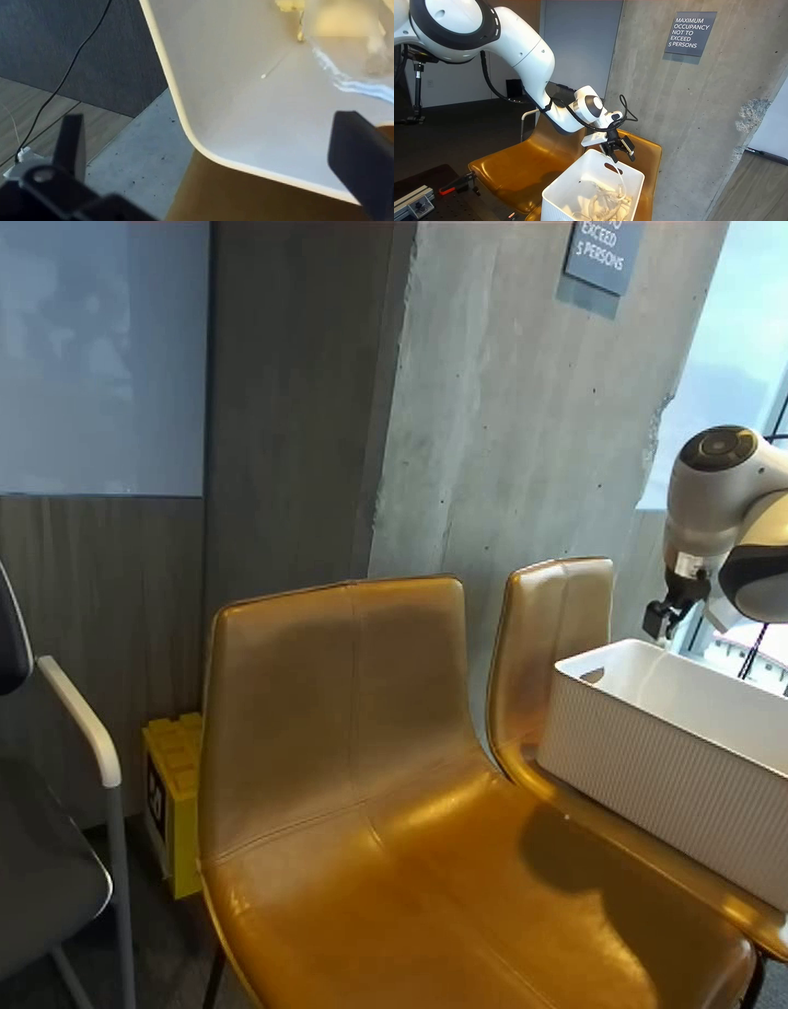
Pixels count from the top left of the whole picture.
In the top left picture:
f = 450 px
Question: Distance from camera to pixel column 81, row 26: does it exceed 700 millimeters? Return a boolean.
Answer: True

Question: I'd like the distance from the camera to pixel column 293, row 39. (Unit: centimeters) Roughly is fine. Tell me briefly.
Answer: From the lens, pixel column 293, row 39 is about 38 centimeters away.

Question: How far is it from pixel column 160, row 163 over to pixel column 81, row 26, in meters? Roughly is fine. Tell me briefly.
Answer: Pixel column 81, row 26 lies at a distance from pixel column 160, row 163 of about 1.12 meters.

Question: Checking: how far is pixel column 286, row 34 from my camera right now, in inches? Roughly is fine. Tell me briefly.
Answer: The camera is separated from pixel column 286, row 34 by 15 inches.

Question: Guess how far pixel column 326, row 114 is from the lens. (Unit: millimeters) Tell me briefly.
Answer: Pixel column 326, row 114 is at a depth of 308 millimeters.

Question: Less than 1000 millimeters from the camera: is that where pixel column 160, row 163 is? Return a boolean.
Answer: True

